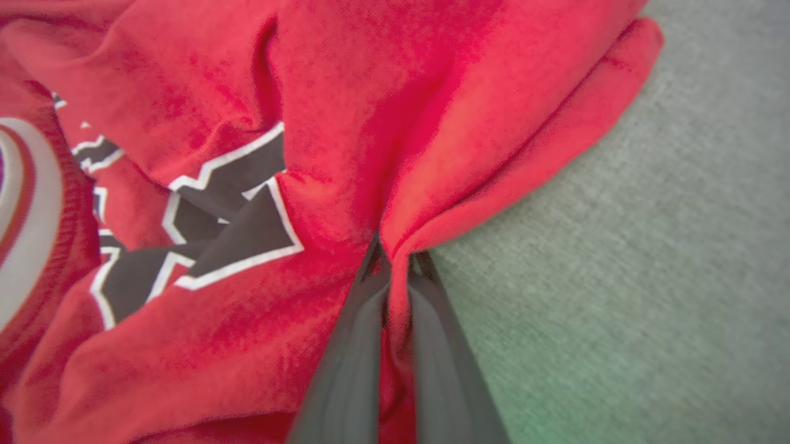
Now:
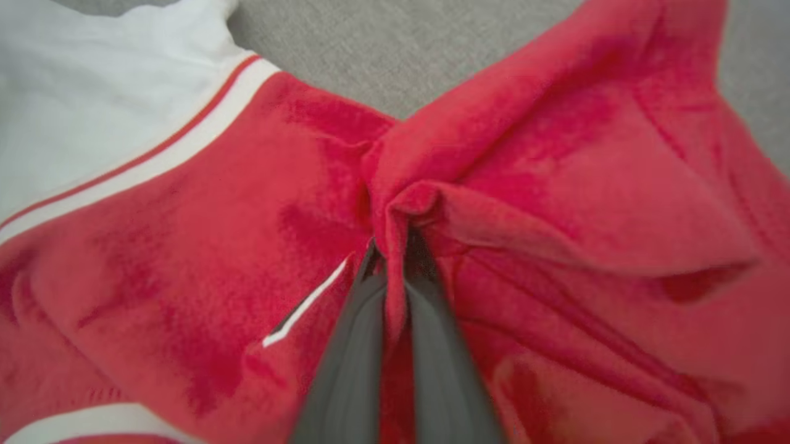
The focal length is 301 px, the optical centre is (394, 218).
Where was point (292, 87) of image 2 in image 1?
out of view
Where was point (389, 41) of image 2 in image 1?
out of view
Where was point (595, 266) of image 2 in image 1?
out of view
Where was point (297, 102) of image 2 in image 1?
out of view
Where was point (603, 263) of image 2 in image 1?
out of view
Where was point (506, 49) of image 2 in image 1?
out of view
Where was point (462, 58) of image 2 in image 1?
out of view
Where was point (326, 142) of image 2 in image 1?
out of view
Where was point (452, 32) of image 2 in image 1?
out of view
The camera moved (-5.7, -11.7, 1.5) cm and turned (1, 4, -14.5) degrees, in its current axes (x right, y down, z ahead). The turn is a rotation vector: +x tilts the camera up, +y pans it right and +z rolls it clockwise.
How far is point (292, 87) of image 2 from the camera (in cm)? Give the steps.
Same point in image 1: out of view, so can't triangulate
Estimated depth ≈ 10.6 cm
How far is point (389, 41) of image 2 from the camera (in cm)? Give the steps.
Same point in image 1: out of view, so can't triangulate
Estimated depth ≈ 12.3 cm
